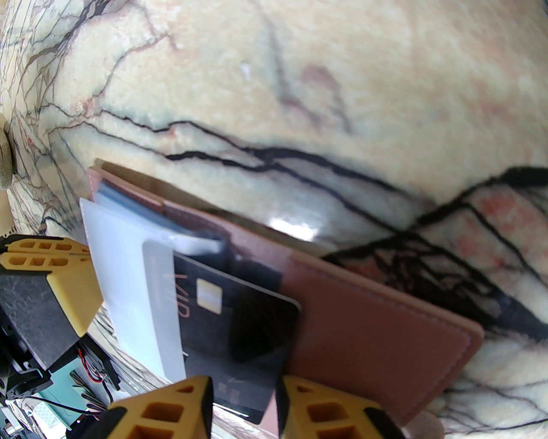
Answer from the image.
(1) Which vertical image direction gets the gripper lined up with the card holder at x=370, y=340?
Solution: up
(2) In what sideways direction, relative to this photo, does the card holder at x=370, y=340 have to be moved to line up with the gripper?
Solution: left
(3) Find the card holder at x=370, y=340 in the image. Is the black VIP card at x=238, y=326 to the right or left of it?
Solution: left
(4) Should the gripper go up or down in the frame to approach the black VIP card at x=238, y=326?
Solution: up
